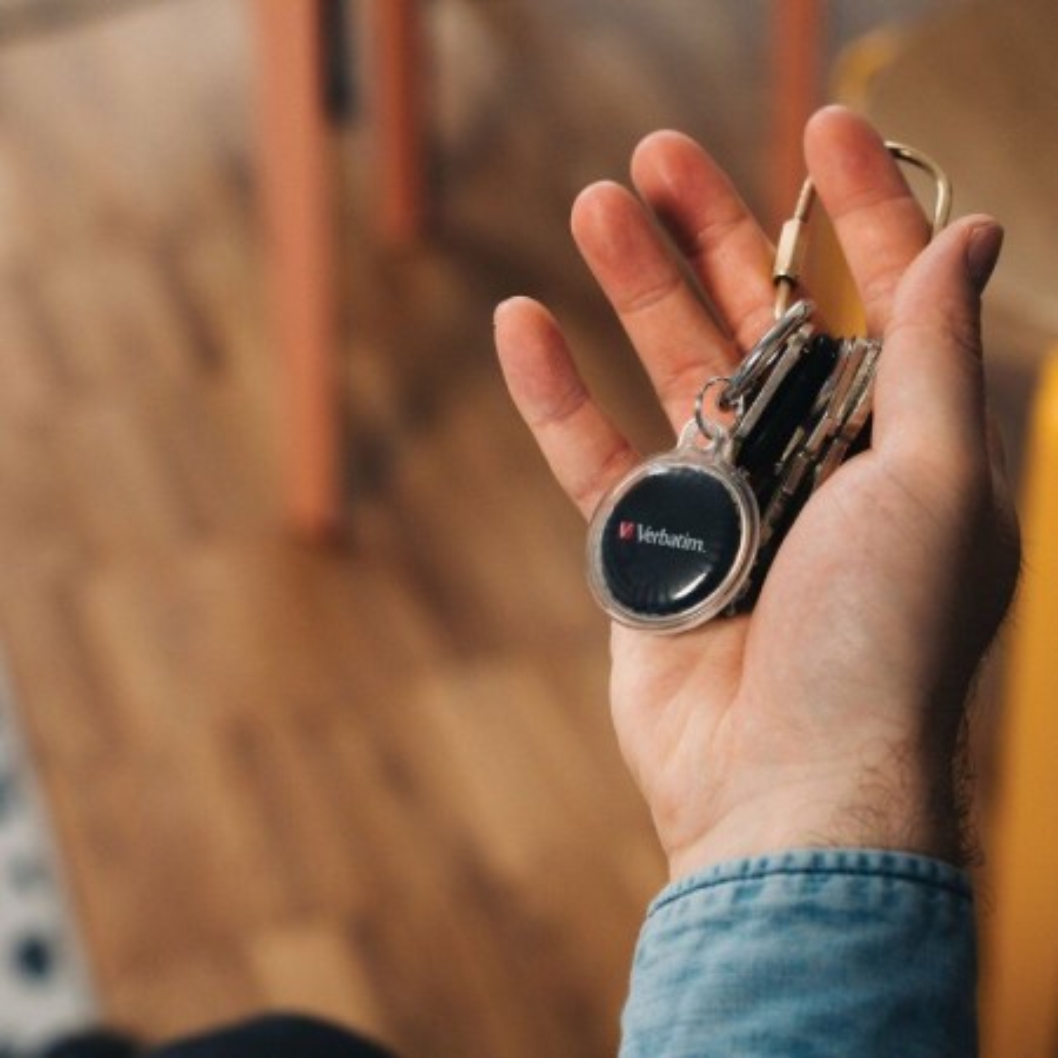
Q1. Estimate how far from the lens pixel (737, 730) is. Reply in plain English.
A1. I'd say 60.6 centimetres.

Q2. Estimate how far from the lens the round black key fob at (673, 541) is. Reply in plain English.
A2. I'd say 62.2 centimetres.

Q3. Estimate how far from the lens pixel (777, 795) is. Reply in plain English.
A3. I'd say 58.9 centimetres.

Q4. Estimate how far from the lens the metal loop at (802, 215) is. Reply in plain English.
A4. I'd say 63.6 centimetres.

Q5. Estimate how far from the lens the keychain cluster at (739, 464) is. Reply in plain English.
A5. I'd say 62.6 centimetres.

